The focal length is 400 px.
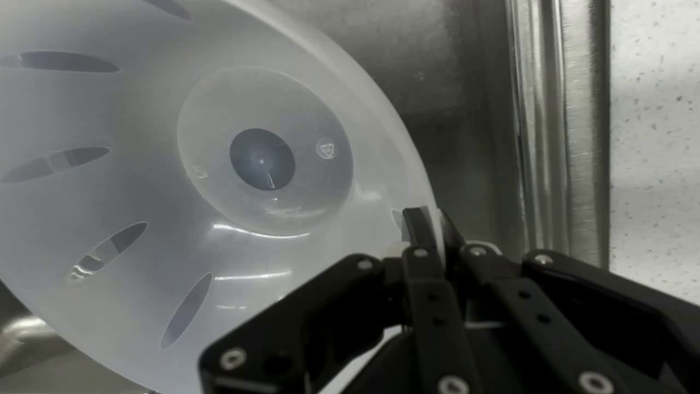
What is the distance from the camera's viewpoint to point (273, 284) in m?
0.244

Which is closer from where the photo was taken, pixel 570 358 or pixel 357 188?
pixel 570 358

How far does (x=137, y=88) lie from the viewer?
0.207 m

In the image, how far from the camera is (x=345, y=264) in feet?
0.389

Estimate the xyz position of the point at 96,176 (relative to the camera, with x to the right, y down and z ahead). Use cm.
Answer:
(-14.1, -0.9, 21.9)

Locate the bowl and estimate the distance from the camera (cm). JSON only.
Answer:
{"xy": [164, 191], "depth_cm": 24.0}

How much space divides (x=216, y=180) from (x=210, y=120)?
1.53 inches

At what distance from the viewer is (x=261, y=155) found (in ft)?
0.770

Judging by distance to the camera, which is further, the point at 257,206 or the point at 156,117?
the point at 257,206

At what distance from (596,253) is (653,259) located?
0.127 feet

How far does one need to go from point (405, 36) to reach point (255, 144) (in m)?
0.171

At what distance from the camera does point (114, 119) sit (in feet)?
0.698

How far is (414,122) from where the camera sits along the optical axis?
0.395m

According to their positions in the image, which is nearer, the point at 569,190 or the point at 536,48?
the point at 536,48

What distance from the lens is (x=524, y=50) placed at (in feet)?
0.787

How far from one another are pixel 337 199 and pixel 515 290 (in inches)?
5.94

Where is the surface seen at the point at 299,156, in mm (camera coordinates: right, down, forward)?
(-31, -21, 232)

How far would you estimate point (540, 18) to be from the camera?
23.0 centimetres
